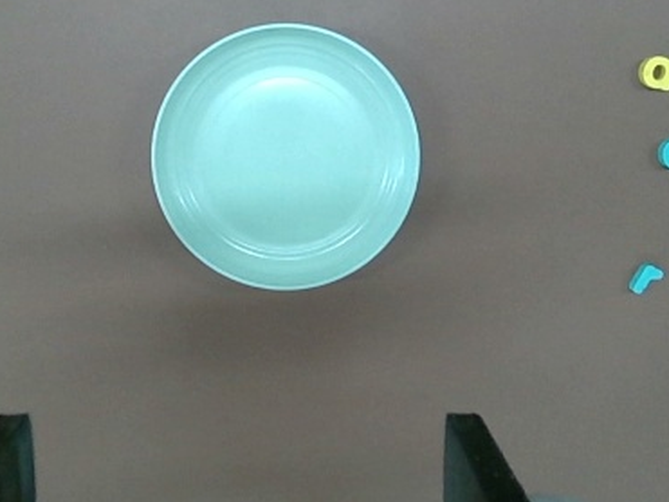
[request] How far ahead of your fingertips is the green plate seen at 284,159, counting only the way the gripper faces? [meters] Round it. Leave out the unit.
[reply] 0.37
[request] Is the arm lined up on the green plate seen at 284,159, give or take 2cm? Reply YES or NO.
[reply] NO.
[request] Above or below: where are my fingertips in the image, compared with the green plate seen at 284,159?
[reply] Below.
